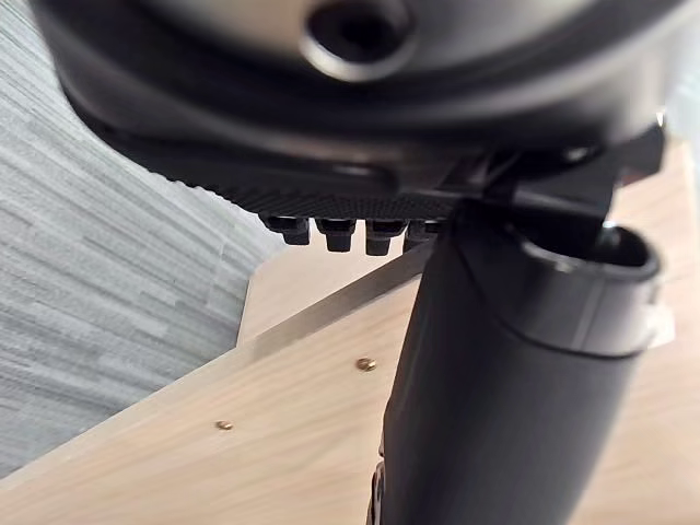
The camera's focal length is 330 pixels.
pixel x=67, y=376 z-depth (mm)	628
estimated depth of pixel x=650, y=193 (mm)	90
lens-to-pixel x=596, y=193 distance (mm)	50
depth order pixel x=68, y=455 vs pixel x=424, y=458 - farther	pixel x=68, y=455
